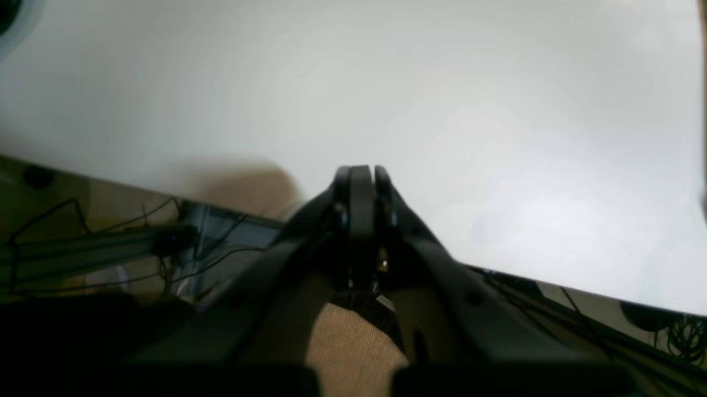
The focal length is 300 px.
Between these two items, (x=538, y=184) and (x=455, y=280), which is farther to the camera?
(x=538, y=184)

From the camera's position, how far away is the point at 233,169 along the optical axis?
0.161 meters

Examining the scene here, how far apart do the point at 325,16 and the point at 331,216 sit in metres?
0.124

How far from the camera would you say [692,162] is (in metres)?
0.158

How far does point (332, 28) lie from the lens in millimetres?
161

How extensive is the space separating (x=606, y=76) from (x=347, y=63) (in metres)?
0.138

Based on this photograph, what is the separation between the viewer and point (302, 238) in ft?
0.277

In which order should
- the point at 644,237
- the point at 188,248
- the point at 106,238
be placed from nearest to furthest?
the point at 644,237
the point at 106,238
the point at 188,248

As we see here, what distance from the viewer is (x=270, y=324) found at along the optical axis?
6.4 centimetres

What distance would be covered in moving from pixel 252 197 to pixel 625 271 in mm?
204

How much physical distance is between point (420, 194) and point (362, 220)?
0.071m

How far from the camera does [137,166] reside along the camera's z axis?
0.161 metres

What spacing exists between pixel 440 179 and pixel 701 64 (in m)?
0.154

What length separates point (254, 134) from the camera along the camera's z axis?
0.161m

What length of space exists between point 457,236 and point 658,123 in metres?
0.124

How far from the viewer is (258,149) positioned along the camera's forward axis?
16.1 centimetres

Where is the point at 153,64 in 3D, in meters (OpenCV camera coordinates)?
(-0.112, -0.075, 0.162)

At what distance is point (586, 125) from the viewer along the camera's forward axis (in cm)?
15.9

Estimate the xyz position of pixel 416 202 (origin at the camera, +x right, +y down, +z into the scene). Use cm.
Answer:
(3.0, 0.0, 16.0)

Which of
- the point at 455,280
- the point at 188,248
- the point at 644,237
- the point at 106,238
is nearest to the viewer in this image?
the point at 455,280

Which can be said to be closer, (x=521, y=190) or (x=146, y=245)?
(x=521, y=190)

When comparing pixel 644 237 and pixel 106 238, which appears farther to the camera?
pixel 106 238

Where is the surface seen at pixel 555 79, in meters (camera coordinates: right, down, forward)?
(0.105, -0.065, 0.159)
